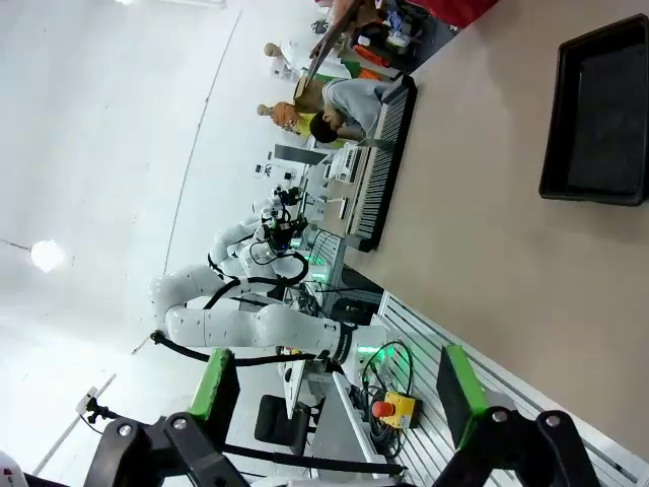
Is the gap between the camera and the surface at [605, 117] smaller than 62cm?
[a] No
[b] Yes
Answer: b
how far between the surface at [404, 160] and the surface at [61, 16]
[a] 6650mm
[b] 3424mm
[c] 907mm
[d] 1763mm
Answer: a
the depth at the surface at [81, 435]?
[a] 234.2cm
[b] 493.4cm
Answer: a
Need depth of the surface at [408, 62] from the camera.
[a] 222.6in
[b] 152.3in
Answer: b
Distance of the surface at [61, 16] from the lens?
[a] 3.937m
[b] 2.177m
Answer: a
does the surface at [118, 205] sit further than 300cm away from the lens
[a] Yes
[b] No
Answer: a
